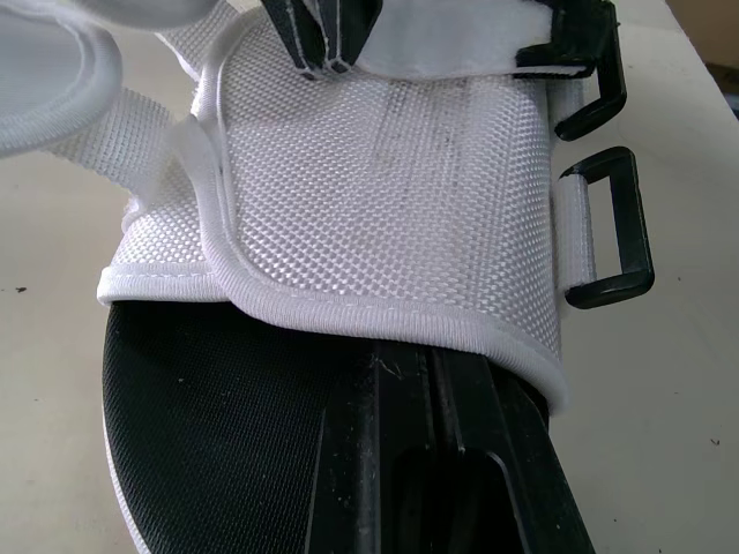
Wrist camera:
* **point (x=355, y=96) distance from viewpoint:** 10.7 centimeters
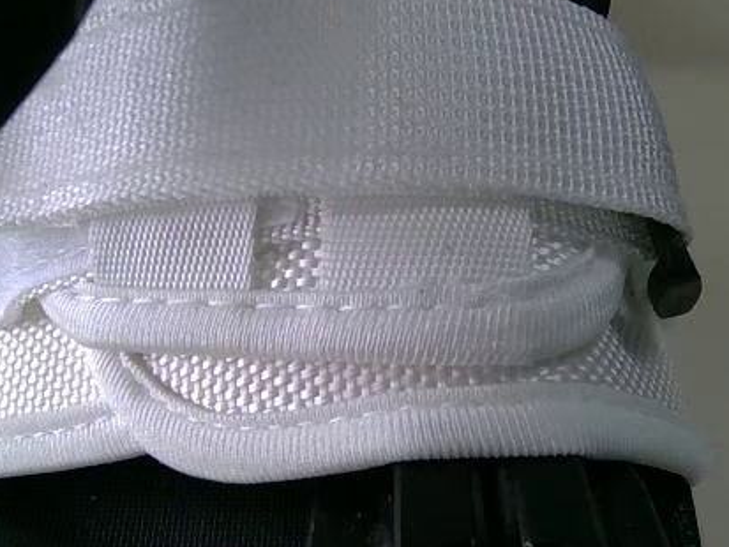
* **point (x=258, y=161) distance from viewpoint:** 7.1 centimeters
